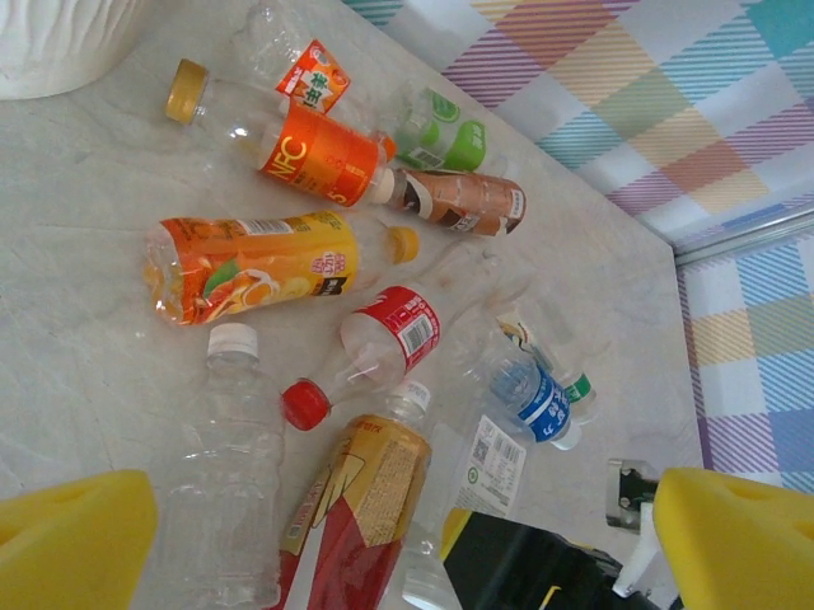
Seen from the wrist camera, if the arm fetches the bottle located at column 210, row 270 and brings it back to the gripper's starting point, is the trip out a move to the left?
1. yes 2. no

1

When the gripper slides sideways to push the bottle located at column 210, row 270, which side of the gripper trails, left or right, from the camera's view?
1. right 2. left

1

